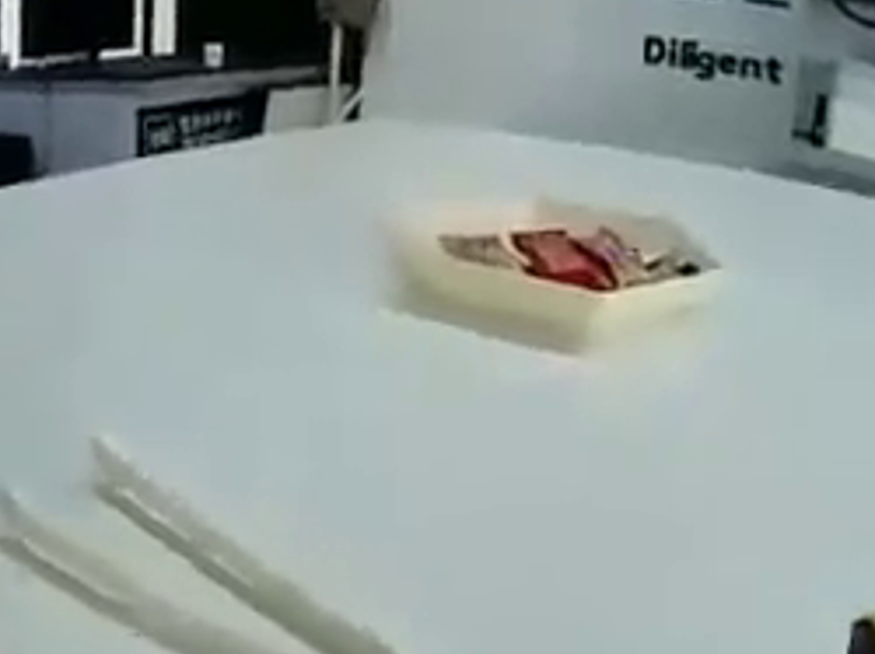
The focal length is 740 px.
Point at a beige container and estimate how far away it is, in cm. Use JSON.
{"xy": [477, 295], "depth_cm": 42.2}
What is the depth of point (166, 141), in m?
2.226
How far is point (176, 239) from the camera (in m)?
0.533
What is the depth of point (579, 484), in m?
0.280
